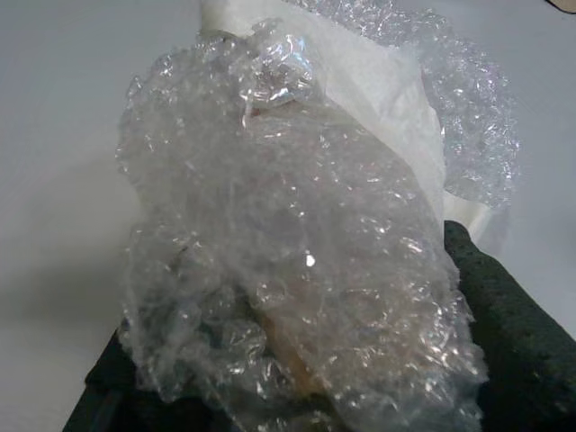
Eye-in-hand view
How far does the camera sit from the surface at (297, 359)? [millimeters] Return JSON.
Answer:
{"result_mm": 62}
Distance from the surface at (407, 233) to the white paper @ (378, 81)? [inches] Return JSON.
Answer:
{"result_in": 2.2}
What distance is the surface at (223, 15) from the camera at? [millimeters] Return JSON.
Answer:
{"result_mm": 83}
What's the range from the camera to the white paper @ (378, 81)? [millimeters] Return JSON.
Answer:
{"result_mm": 103}
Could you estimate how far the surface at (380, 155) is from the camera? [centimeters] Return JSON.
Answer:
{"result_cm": 7.2}
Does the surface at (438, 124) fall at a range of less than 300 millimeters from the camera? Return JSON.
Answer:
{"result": true}
